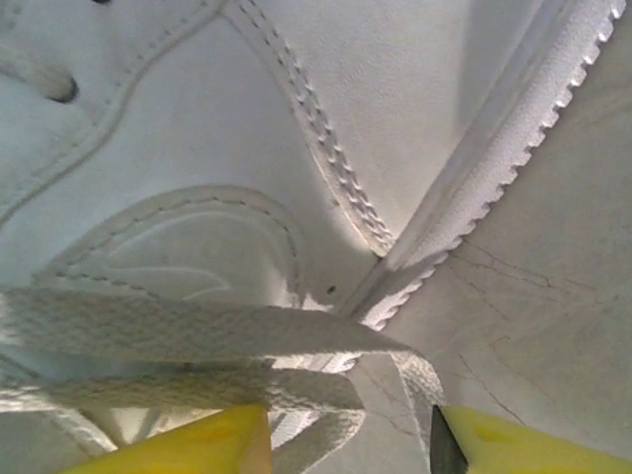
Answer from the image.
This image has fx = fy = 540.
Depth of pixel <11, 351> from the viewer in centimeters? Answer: 7.6
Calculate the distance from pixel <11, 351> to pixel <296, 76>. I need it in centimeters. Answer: 5.6
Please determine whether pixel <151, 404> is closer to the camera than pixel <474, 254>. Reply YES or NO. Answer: YES
